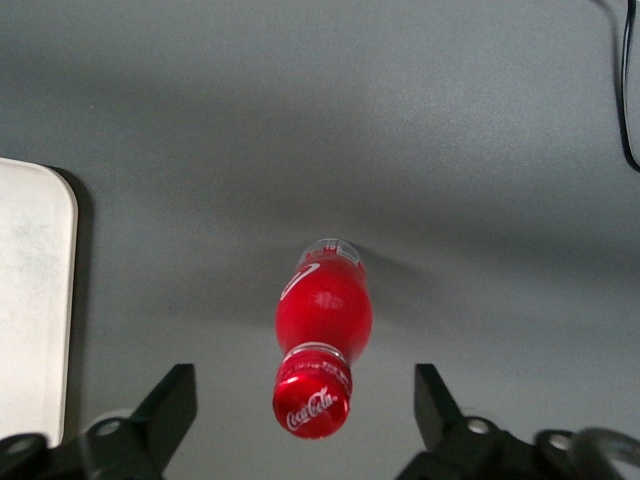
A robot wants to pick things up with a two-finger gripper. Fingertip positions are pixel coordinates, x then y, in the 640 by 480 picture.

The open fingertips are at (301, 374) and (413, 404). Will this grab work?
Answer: No

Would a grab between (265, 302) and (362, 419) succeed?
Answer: Yes

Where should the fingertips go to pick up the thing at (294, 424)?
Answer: [[255, 357], [376, 367]]

